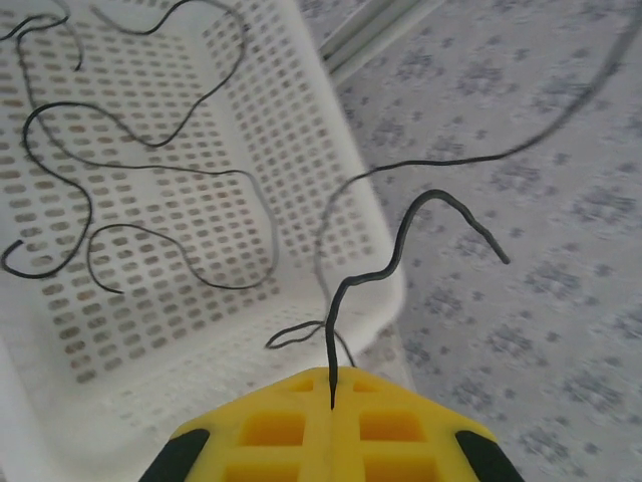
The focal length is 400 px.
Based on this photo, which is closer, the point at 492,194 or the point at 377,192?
the point at 492,194

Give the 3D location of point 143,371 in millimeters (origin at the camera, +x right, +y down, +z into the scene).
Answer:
(-122, 86, 261)

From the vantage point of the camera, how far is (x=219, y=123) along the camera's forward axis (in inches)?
14.22

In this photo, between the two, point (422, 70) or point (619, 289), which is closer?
point (619, 289)

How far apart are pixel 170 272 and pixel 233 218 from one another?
0.076 m

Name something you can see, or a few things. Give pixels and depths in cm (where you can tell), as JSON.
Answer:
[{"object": "white basket", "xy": [311, 171], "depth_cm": 33.7}, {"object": "black cable", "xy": [330, 346]}]

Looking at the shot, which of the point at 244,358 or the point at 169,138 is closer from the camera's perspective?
the point at 244,358

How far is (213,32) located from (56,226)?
0.728ft

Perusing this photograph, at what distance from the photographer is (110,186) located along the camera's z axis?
0.917ft

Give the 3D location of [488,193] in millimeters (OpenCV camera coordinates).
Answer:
(182, -54, 441)

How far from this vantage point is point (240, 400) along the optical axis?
0.074 metres

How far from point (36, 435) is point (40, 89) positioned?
23.1 centimetres

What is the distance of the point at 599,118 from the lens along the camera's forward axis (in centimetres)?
36.3

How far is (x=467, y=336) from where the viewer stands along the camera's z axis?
47.5 centimetres

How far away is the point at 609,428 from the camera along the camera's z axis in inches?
15.11

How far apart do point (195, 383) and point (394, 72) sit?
43.9 cm

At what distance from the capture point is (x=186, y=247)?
0.306 meters

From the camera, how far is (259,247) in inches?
13.96
